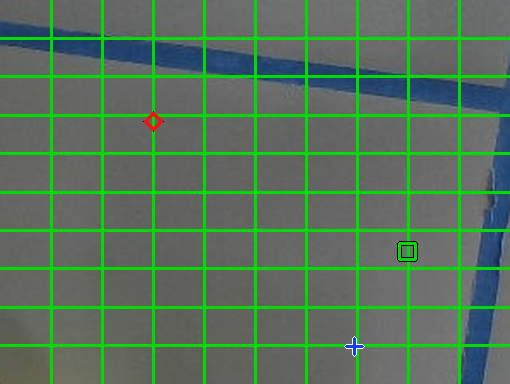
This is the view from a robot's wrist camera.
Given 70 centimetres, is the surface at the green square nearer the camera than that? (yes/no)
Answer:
yes
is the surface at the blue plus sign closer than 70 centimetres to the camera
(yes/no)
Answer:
yes
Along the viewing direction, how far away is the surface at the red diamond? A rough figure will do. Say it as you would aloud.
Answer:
thirty-five centimetres
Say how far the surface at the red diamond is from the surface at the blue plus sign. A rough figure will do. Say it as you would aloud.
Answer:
thirteen centimetres
